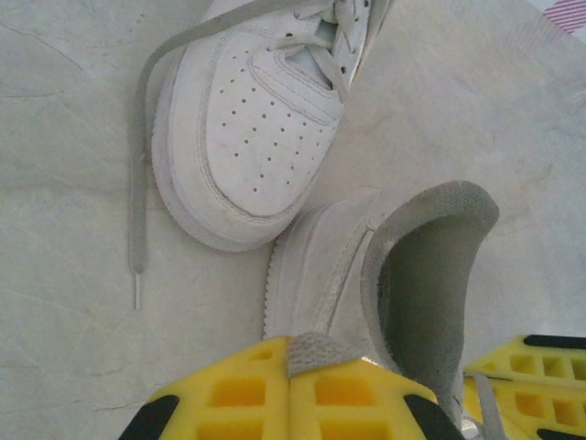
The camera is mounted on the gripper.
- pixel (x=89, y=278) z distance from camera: 17.3 cm.
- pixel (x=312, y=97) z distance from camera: 17.6 cm.
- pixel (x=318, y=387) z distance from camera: 7.0 cm.
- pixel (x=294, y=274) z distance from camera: 19.3 cm.
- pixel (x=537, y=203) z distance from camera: 40.9 cm.
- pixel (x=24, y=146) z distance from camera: 17.0 cm.
